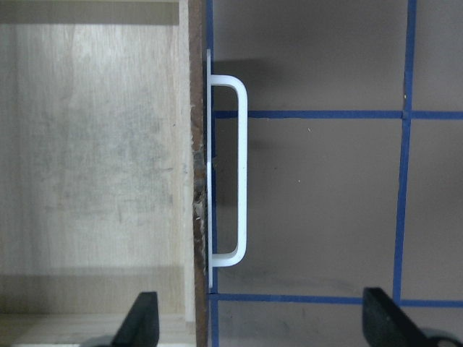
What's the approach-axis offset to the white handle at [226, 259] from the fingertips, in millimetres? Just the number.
139
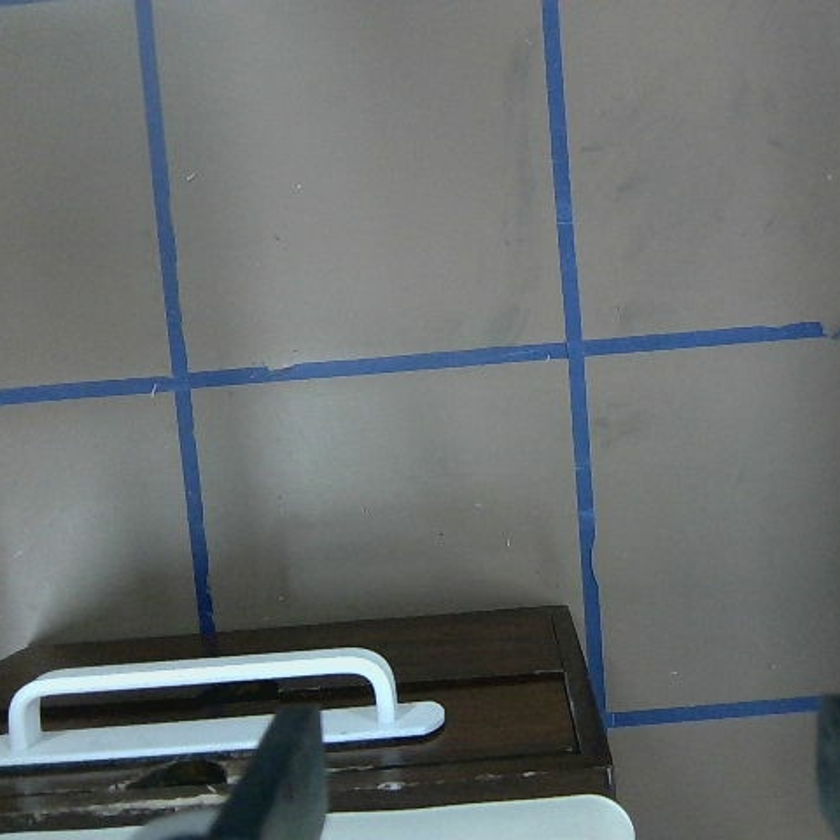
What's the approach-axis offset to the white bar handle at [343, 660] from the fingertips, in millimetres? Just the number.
187
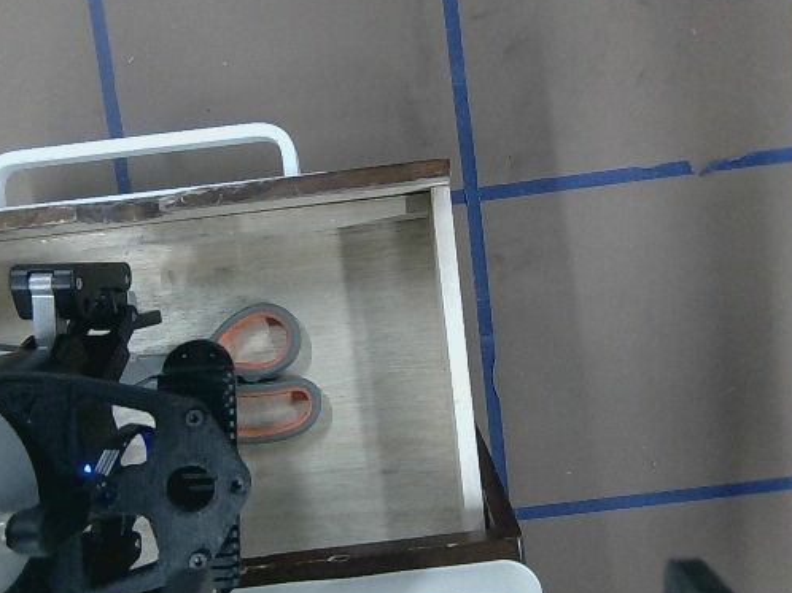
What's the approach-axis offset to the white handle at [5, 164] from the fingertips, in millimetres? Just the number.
242
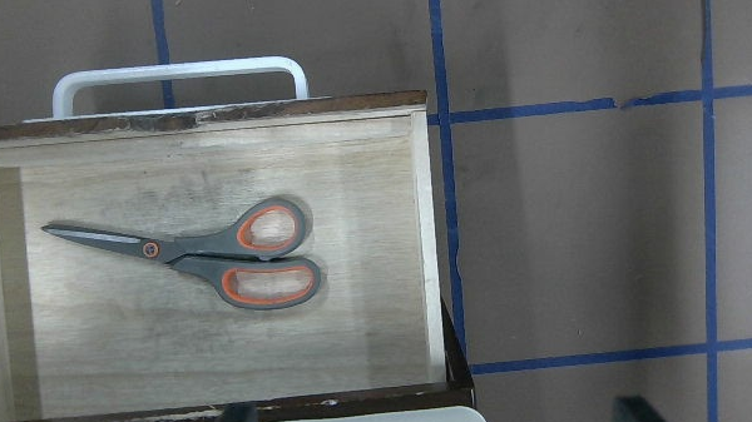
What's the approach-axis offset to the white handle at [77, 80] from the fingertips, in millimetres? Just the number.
241
